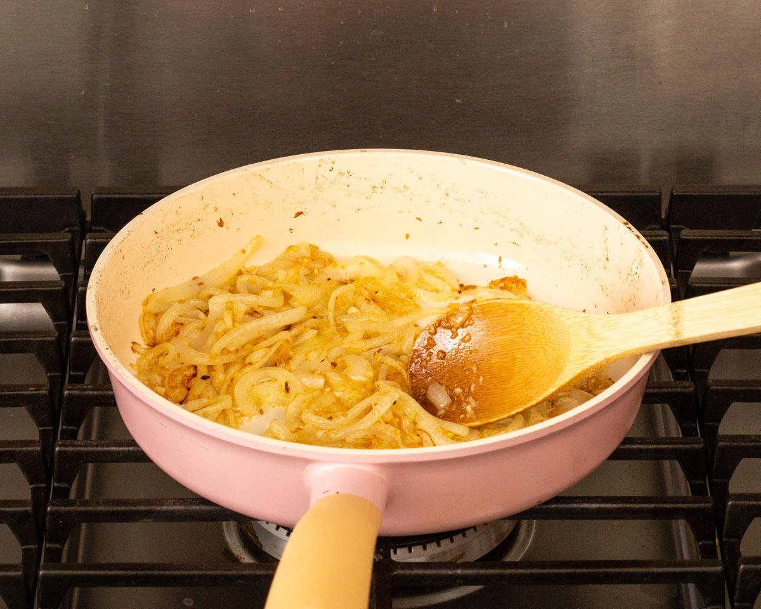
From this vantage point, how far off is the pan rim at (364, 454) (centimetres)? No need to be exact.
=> Looks like 53 cm.
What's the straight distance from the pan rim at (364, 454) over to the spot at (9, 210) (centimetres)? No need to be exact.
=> The distance is about 34 cm.
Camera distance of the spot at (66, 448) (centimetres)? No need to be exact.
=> It's about 61 cm away.
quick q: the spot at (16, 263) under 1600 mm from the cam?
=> yes
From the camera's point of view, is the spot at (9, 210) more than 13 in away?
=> yes
